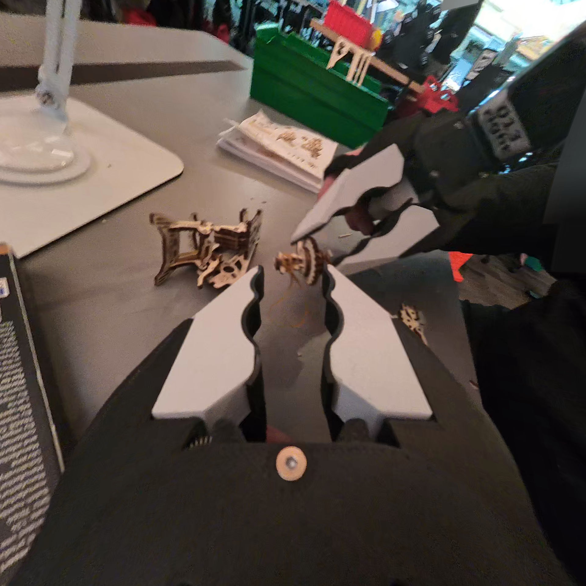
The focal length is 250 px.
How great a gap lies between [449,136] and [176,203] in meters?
0.245

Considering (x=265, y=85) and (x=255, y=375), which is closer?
(x=255, y=375)

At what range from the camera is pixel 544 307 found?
0.250 metres

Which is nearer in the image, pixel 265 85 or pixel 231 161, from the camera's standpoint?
pixel 231 161

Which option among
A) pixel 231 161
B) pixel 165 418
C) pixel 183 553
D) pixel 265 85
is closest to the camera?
pixel 183 553

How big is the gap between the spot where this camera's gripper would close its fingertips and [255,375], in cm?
9.0

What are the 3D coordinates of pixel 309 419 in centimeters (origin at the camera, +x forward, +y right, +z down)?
(17.2, 1.1, 8.8)

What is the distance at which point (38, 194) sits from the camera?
19.5cm

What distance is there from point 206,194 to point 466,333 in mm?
349

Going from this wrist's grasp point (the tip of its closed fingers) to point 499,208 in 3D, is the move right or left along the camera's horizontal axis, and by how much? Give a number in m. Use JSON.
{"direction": "right", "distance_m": 0.237}

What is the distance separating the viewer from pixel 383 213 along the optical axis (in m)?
0.223

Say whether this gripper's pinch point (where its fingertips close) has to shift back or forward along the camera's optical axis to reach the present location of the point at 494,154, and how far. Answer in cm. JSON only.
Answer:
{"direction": "forward", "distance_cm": 2.8}

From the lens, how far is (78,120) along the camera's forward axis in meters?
0.265

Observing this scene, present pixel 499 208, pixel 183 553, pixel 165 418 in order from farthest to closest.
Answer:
pixel 499 208 > pixel 165 418 > pixel 183 553

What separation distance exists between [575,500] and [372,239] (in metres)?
0.229

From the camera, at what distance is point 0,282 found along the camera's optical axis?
0.131m

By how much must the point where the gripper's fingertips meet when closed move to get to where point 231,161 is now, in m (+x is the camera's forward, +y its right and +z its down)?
(0.187, -0.085, -0.165)

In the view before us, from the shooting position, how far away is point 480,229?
11.70 inches

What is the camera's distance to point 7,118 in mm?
223

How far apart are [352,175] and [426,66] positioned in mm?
1941

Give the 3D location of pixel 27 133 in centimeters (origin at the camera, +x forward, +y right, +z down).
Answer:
(21.7, -23.5, -14.0)

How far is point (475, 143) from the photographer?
0.184m

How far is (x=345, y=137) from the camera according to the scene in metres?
0.544

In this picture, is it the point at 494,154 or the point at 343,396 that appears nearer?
the point at 343,396

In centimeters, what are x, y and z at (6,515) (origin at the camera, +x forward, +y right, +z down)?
(8.6, -10.1, 7.8)

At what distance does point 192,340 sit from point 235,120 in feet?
1.520

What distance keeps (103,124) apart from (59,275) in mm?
216
